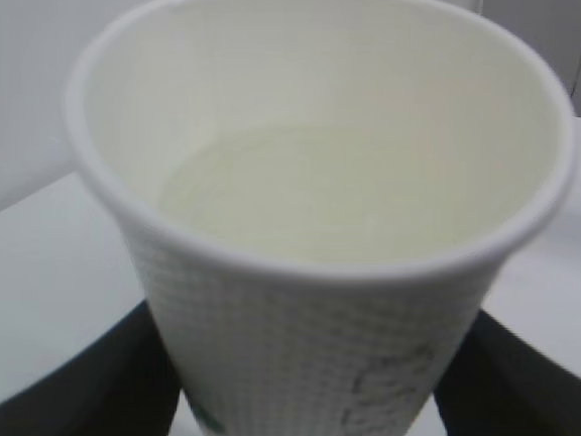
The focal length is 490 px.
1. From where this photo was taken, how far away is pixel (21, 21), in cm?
Looking through the camera, pixel (21, 21) is about 40.9 centimeters away.
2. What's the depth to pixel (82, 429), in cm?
Pixel (82, 429) sits 7.0 centimeters from the camera.
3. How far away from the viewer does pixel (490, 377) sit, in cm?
The camera sees pixel (490, 377) at a depth of 8.5 centimeters.
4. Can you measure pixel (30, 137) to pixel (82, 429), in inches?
The vector from pixel (30, 137) to pixel (82, 429) has a length of 17.6 inches.
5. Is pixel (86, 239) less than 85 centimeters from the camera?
Yes.
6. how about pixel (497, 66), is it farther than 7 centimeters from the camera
Yes.
